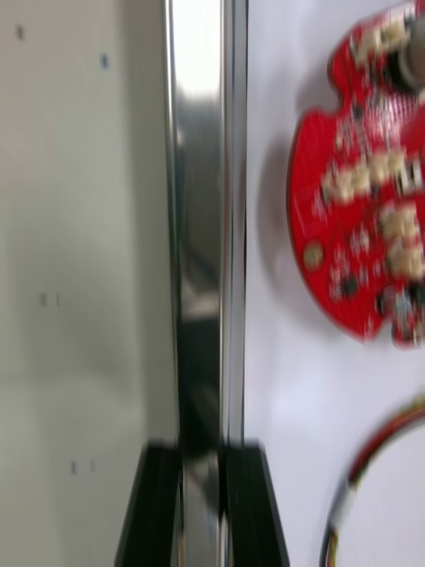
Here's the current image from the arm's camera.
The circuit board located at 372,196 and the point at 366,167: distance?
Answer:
About 1.0 centimeters
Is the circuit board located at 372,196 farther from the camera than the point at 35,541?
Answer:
No
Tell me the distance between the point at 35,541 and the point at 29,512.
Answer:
About 1.6 centimeters
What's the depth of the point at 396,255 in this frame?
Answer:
About 12.1 centimeters
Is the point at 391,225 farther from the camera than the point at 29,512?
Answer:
No
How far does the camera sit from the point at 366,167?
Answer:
About 11.0 centimeters
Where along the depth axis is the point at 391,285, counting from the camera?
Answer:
About 12.5 centimeters
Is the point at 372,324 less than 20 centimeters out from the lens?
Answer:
Yes
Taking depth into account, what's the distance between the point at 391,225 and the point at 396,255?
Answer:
About 1.2 centimeters
